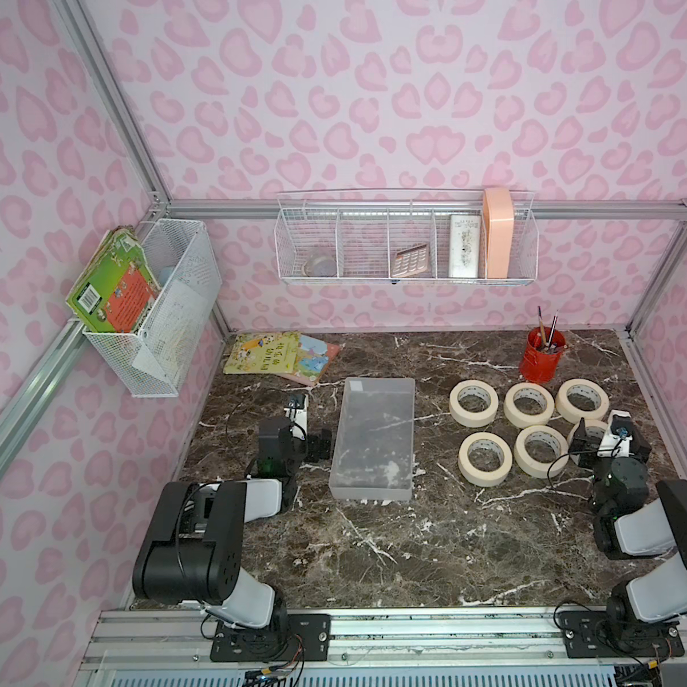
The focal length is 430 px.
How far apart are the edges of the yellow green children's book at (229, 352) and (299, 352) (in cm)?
19.9
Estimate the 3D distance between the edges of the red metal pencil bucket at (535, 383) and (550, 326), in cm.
15.3
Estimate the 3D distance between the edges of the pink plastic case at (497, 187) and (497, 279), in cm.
18.3
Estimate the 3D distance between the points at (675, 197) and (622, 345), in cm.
39.8
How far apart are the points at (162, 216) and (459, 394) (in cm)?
77.3
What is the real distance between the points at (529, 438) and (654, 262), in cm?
57.8
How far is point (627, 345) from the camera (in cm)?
122.4
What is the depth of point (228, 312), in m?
1.222
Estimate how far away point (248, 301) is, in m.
1.199
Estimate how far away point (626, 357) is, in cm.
117.4
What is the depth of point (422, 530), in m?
0.872
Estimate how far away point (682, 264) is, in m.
1.067
